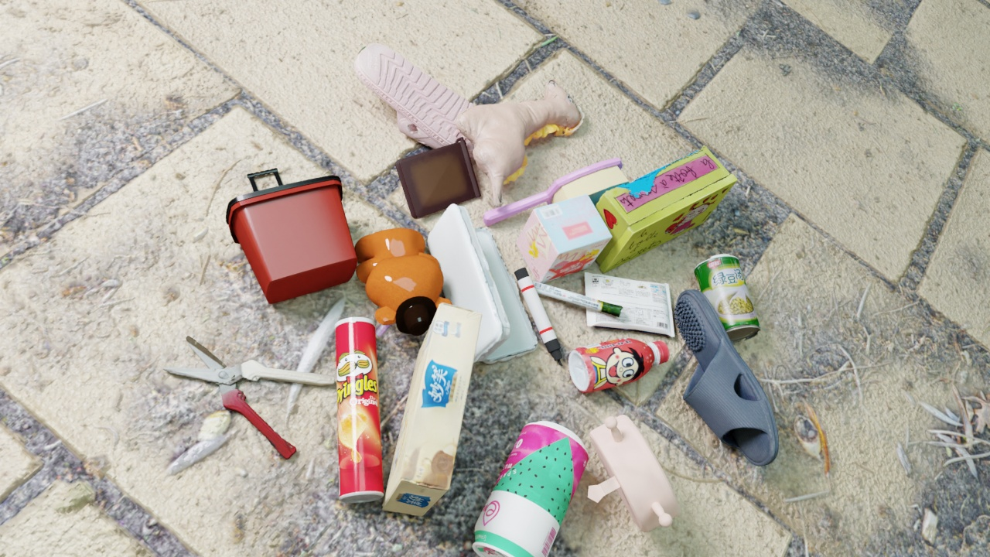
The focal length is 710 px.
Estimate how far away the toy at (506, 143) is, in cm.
110.2
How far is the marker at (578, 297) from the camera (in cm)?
100.3
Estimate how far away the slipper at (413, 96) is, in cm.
108.0
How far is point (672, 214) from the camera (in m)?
1.027
